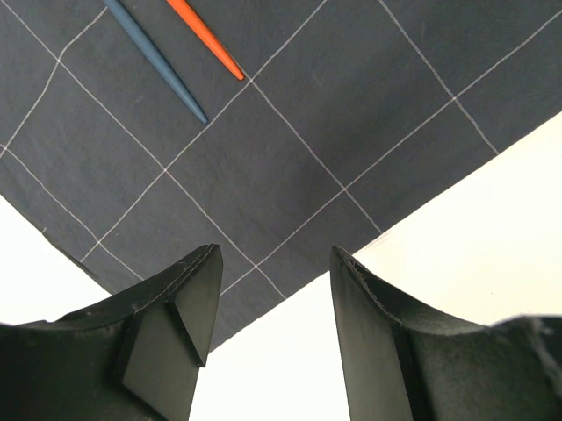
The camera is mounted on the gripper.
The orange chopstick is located 155 millimetres from the end effector's fingertips.
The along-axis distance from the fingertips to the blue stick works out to 151 millimetres.
